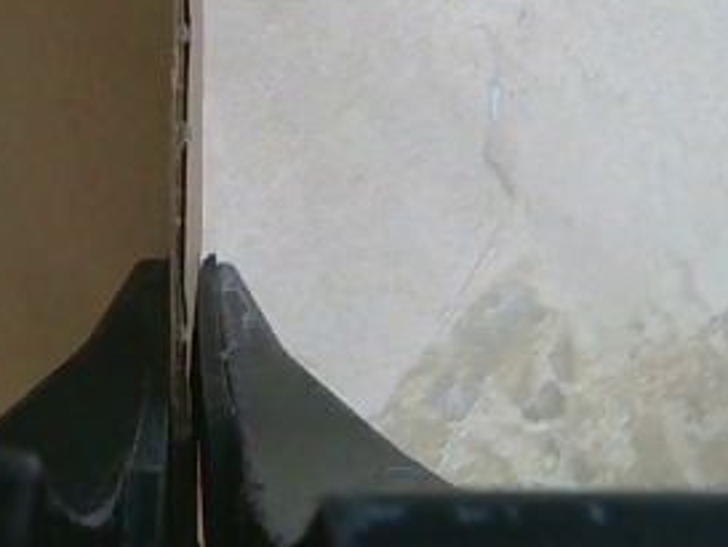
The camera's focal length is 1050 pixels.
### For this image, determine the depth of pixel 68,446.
82 mm

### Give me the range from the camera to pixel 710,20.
317 mm

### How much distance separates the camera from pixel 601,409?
325 mm

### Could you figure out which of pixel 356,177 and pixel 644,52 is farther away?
pixel 644,52

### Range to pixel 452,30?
266 mm

